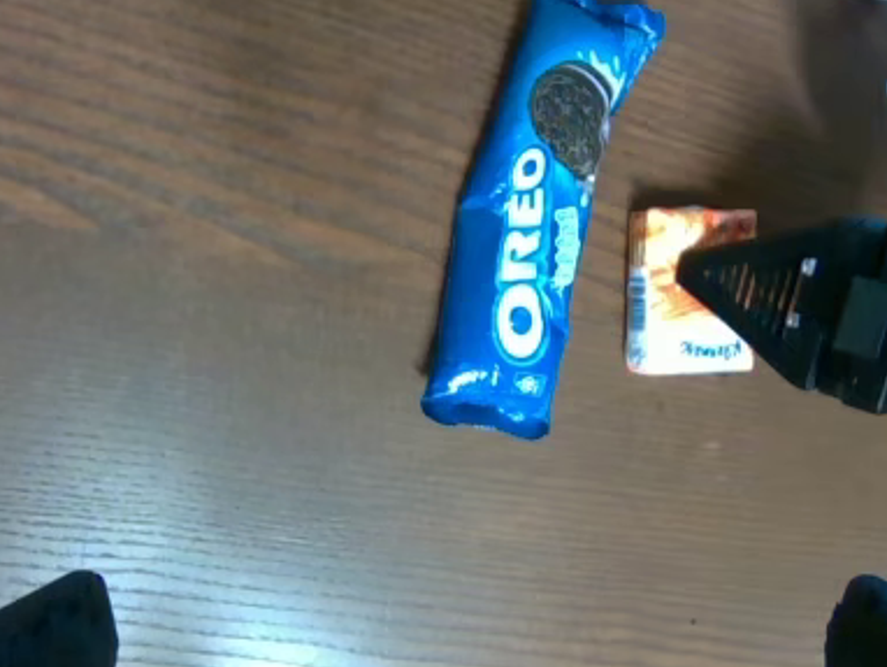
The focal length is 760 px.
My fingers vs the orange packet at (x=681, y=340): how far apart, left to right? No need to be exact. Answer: The TCP must translate sideways to align with the orange packet at (x=681, y=340), by 10 centimetres right.
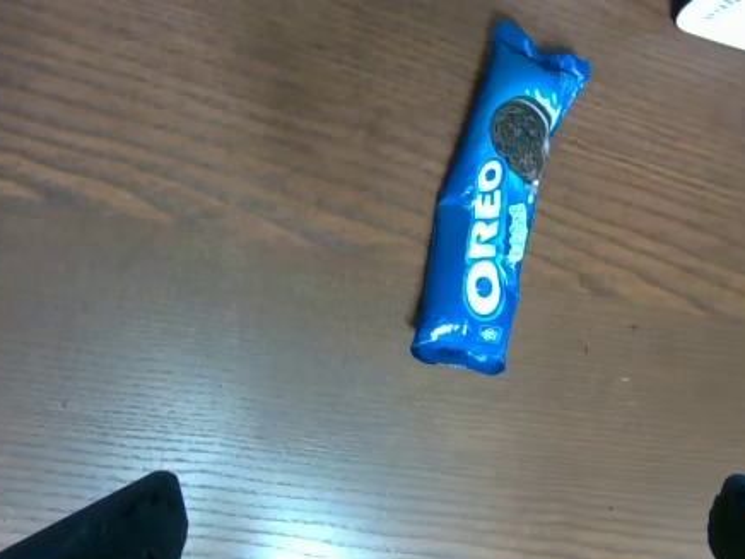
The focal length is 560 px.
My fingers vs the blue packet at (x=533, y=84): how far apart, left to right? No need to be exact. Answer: The TCP must translate sideways to align with the blue packet at (x=533, y=84), by 5 centimetres right.
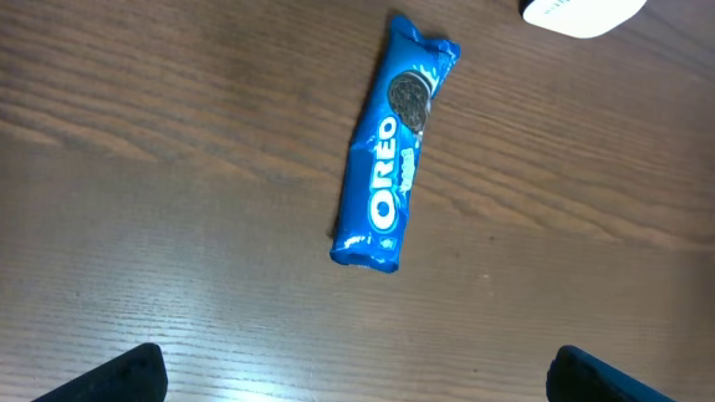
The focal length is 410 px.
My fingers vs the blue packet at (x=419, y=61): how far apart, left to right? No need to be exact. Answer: The TCP must translate sideways to align with the blue packet at (x=419, y=61), by 5 centimetres right.
